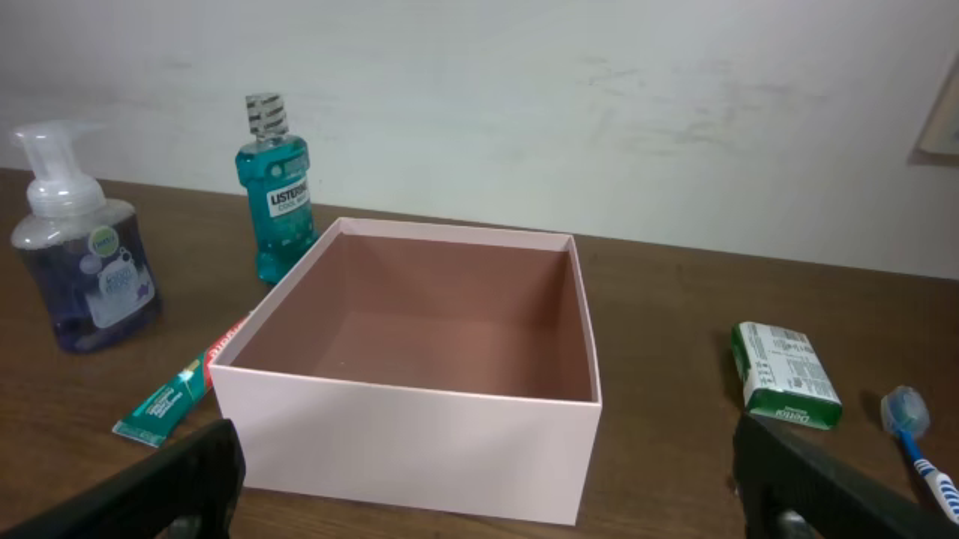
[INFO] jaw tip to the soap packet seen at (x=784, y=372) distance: 340 mm
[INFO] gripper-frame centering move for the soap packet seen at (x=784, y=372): right by 222 mm, down by 142 mm
